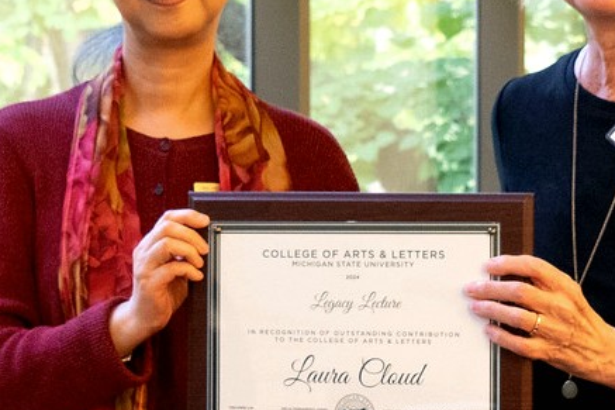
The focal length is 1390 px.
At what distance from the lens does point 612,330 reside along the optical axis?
4.89 ft

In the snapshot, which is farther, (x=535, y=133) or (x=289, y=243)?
(x=535, y=133)

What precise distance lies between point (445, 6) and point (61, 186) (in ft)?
7.86

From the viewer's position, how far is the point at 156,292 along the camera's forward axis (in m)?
1.45

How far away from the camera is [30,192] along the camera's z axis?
5.16ft

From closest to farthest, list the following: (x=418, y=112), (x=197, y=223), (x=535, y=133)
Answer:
1. (x=197, y=223)
2. (x=535, y=133)
3. (x=418, y=112)

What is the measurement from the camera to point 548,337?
1456 millimetres

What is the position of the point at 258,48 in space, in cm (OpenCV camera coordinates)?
(-11, -34, 300)

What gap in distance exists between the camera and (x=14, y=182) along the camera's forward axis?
5.12 feet

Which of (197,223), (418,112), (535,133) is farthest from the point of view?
(418,112)

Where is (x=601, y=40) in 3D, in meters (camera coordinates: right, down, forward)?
(0.36, -0.20, 1.70)

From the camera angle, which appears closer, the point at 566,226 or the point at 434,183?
the point at 566,226

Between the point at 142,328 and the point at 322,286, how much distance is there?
200 mm

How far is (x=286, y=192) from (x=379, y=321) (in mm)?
175

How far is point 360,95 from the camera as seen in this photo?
349 centimetres

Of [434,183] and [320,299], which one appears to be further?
[434,183]

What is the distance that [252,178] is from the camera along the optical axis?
1.61 meters

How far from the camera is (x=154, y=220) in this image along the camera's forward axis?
5.25 ft

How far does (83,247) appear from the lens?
1.53 meters

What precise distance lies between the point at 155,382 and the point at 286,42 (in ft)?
4.90

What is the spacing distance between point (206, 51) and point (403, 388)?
0.46 metres

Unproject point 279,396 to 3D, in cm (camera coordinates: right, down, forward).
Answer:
(-3, 21, 151)

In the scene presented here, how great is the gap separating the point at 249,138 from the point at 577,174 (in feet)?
1.36
